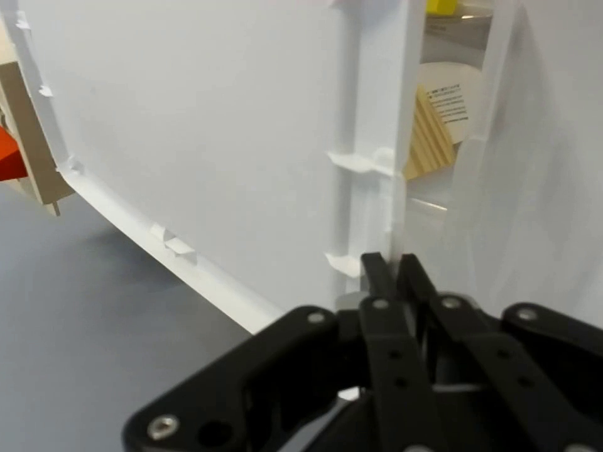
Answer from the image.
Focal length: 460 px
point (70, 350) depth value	20.5 inches
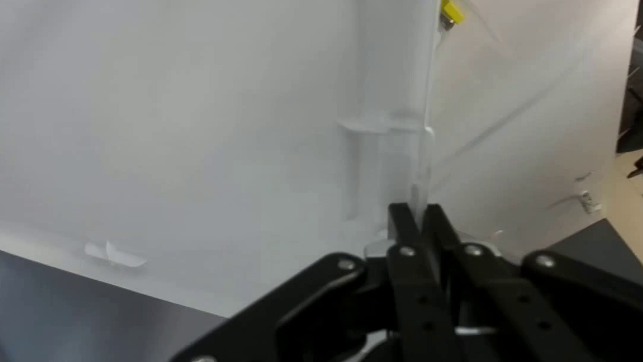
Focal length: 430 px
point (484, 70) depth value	35.3 inches
